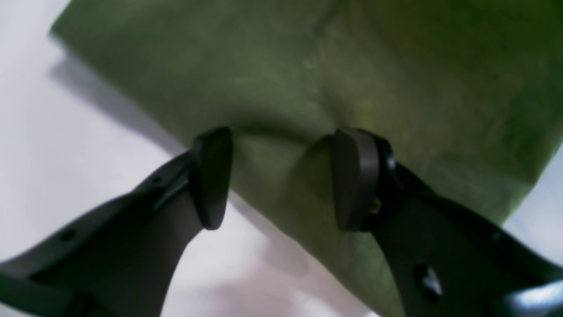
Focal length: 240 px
I'd like to know the distance between pixel 381,39 and pixel 155,237. Measure in inches. No need to be exact. Don't use digits.
five inches
Pick the nearer of pixel 155,237 and pixel 221,119.
pixel 155,237
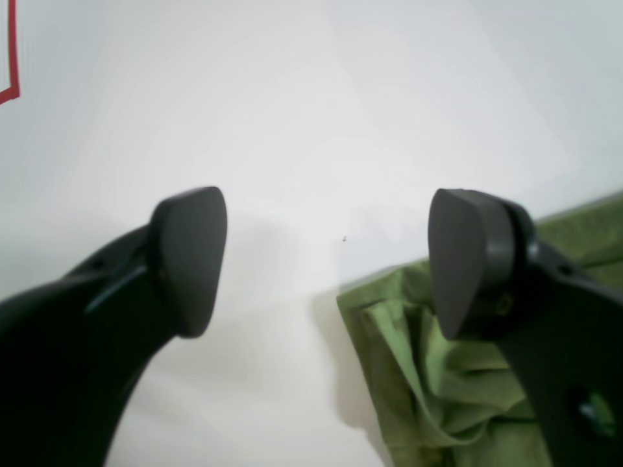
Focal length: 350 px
I'd like to know the distance between pixel 346,337 and pixel 97,294. Measure in inches. No need to be exact. Don't use digits.
six inches
Pick the nearer of pixel 212,25 and pixel 331,233.
pixel 331,233
